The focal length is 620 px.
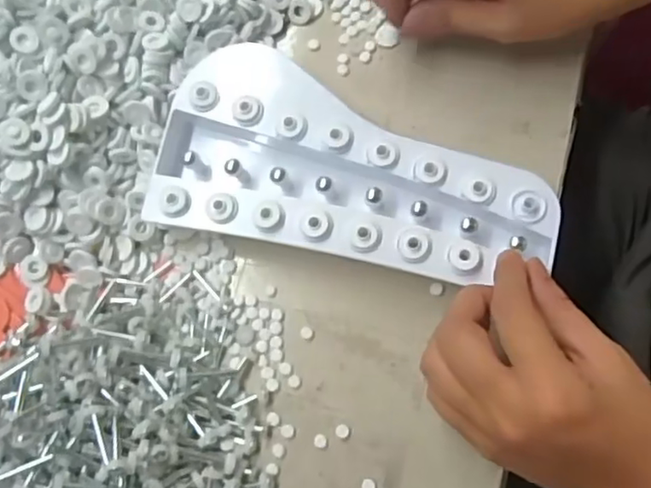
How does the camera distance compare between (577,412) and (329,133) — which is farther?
(329,133)

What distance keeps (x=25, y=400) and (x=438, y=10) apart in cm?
31.0

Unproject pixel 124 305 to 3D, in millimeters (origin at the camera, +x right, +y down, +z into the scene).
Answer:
(-120, 37, 372)

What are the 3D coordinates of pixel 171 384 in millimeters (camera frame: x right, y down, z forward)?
(-86, 78, 347)

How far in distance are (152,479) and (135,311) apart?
0.311 ft

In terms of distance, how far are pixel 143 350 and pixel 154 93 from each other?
154 mm

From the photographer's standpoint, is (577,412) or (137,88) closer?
(577,412)

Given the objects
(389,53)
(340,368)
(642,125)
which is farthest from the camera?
(642,125)

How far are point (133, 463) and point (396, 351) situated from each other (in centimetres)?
15.2

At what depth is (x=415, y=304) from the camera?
14.28 inches

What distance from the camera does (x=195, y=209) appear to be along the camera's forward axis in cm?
35.6

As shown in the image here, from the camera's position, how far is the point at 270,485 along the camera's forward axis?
1.134 feet

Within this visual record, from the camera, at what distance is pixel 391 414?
0.348 meters

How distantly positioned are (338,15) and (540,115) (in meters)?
0.146

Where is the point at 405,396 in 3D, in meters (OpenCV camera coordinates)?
(0.045, 0.085, 0.350)

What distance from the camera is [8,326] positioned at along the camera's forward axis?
36.4cm

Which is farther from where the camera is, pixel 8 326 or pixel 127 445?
pixel 8 326

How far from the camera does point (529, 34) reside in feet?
1.133

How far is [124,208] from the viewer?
0.373 m

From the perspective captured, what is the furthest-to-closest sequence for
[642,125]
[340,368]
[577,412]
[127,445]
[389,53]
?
[642,125], [389,53], [340,368], [127,445], [577,412]

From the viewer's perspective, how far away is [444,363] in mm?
293

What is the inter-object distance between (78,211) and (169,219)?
5.5 cm

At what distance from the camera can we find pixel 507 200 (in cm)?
33.6
